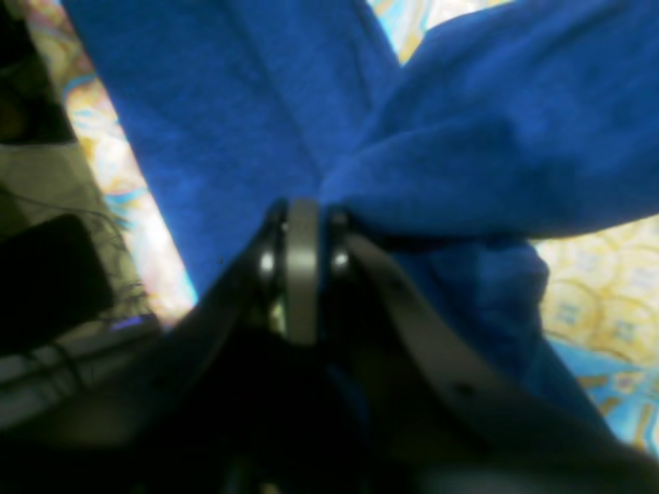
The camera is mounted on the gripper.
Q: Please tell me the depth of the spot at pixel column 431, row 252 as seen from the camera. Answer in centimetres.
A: 17.2 centimetres
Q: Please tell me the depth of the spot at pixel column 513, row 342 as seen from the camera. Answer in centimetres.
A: 16.6 centimetres
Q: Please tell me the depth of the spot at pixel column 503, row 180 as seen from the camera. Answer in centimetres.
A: 16.0 centimetres
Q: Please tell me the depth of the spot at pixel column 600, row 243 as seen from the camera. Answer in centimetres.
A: 20.0 centimetres
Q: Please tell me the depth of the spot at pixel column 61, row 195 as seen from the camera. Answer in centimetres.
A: 84.0 centimetres
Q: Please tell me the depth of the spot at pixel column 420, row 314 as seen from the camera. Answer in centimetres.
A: 7.5 centimetres
